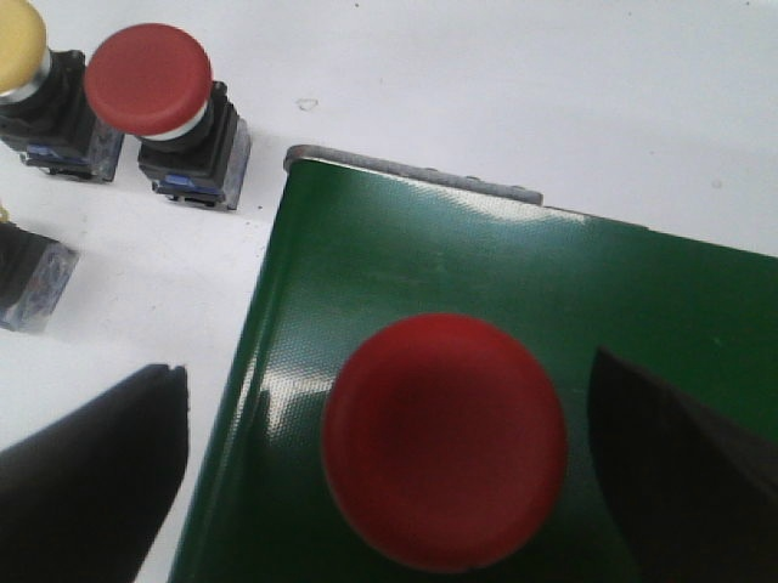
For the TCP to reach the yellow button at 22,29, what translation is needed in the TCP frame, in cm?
11 centimeters left, 8 centimeters up, 11 centimeters forward
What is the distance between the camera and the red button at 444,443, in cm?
about 11 centimeters
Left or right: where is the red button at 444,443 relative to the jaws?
right
